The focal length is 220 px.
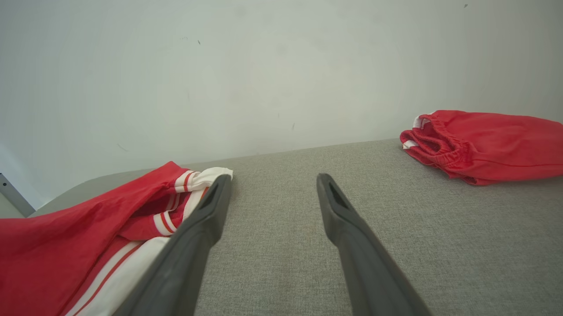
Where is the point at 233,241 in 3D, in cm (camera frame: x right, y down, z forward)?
(-4.9, 8.8, 22.4)

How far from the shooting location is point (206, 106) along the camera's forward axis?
0.55 m

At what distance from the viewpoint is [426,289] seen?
0.15 m

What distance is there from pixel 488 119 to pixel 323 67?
0.30 m

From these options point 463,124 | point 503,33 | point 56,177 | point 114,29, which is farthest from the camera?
point 56,177

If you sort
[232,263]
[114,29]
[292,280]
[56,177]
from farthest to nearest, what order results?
[56,177], [114,29], [232,263], [292,280]

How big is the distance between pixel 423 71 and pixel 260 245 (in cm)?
46.5

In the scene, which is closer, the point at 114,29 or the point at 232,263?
the point at 232,263

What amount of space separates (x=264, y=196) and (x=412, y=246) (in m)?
0.17

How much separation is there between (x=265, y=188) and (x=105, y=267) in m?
0.19

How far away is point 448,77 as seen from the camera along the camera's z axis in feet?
1.41

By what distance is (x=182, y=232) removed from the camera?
0.07m

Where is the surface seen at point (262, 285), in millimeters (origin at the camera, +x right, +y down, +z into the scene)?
(-15, 108, 179)

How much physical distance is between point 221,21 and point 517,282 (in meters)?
0.57

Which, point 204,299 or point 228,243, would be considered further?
point 228,243

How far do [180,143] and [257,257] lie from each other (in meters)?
0.50

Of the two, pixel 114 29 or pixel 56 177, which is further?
pixel 56 177

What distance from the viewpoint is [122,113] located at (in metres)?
0.60

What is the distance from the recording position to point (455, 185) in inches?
9.15

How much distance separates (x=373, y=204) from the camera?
0.23 meters

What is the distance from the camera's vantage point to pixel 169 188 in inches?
9.69

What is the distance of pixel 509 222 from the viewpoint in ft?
0.59

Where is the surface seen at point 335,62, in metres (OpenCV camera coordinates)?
(0.117, -0.201, 0.454)
